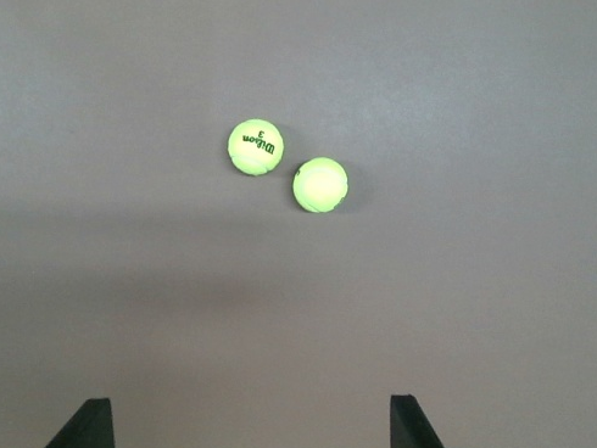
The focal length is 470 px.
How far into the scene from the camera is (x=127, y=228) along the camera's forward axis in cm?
63.9

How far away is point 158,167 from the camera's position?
2.052 ft

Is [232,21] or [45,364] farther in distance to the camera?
[45,364]

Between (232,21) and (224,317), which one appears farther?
(224,317)

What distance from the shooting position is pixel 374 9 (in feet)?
1.939

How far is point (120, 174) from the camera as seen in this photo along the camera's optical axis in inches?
24.70

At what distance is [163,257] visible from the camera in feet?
2.115

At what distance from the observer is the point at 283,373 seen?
2.191ft

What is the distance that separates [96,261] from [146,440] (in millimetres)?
280

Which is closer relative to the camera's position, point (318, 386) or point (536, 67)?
point (536, 67)

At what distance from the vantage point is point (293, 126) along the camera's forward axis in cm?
61.5

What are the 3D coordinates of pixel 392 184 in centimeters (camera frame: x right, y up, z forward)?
(12.3, 5.2, 62.4)

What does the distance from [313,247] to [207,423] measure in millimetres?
306

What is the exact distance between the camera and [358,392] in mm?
670

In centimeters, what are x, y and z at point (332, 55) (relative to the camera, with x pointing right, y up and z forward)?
(4.2, 21.3, 60.0)

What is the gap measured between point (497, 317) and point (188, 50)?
54.4 centimetres

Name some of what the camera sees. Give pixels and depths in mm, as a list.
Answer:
- printed ball (255, 145): 560 mm
- plain ball (319, 185): 564 mm

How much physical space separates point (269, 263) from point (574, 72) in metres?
0.457
